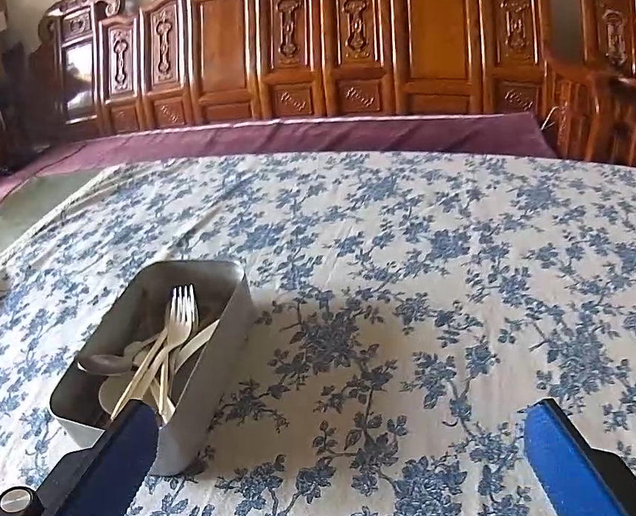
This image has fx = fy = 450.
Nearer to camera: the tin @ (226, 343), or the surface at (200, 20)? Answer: The tin @ (226, 343)
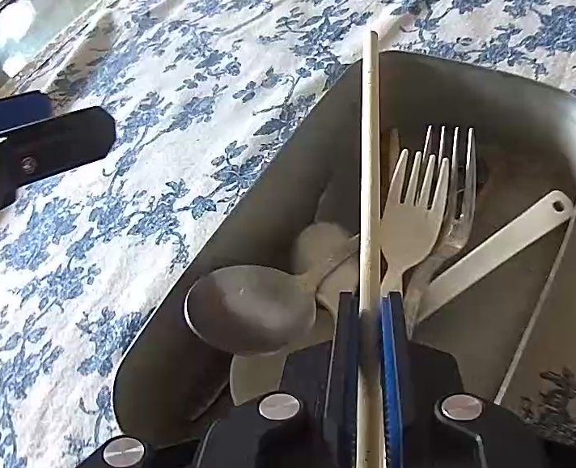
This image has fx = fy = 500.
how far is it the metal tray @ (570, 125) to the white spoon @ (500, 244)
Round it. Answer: 6cm
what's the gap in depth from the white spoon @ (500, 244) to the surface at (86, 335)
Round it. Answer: 7cm
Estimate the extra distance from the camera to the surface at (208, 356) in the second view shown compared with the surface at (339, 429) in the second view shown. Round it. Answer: 13cm
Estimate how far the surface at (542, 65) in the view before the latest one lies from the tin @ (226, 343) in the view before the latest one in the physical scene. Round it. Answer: 125cm
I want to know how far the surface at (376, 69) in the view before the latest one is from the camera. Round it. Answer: 131cm
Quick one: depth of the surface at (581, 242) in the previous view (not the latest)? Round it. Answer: 49cm
